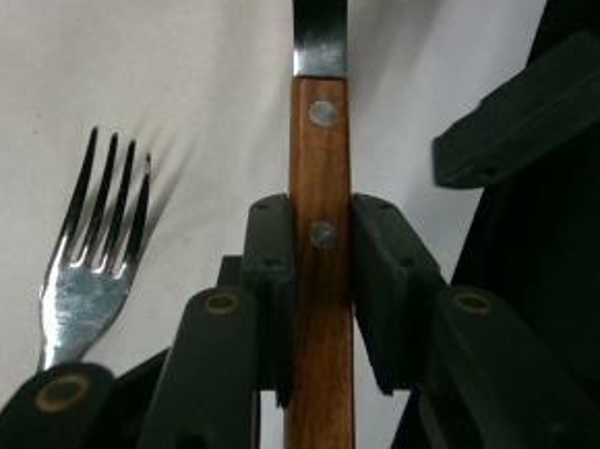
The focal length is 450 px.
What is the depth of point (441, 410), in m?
0.065
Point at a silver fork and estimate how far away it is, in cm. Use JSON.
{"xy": [83, 290], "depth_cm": 13.4}
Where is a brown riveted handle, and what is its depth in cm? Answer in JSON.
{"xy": [321, 404], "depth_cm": 8.5}
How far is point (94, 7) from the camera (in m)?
0.141
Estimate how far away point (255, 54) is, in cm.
14.9
